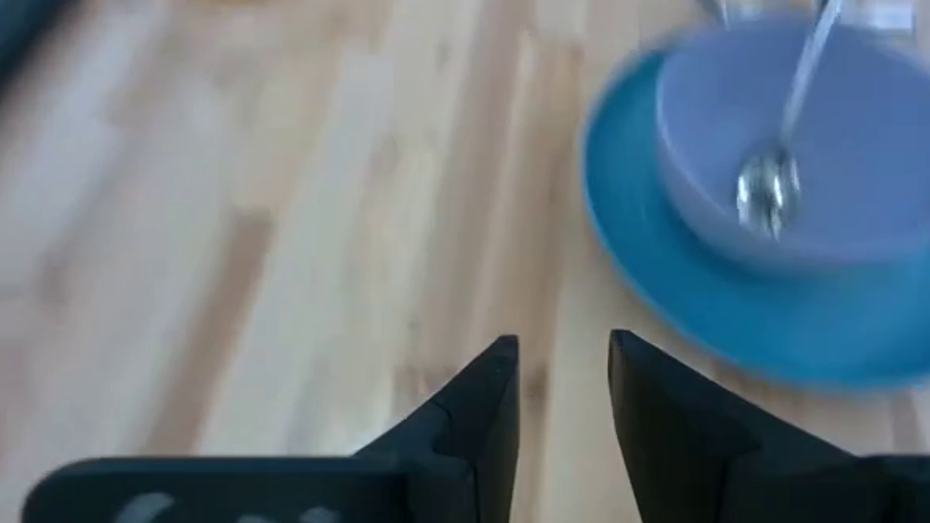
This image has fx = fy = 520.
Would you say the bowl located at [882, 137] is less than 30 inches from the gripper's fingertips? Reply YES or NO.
YES
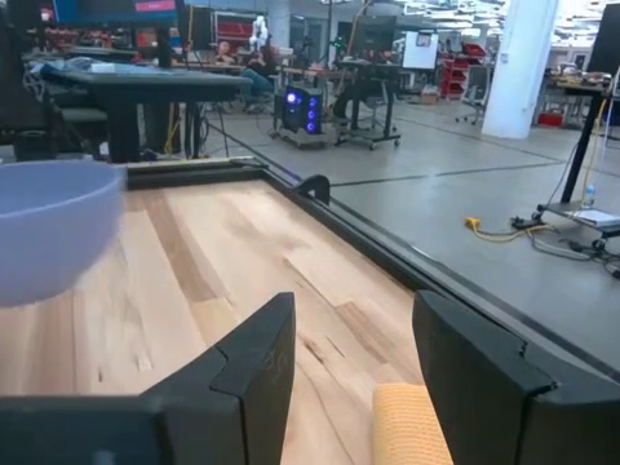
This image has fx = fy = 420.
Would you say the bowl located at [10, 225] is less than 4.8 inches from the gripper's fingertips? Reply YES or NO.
NO
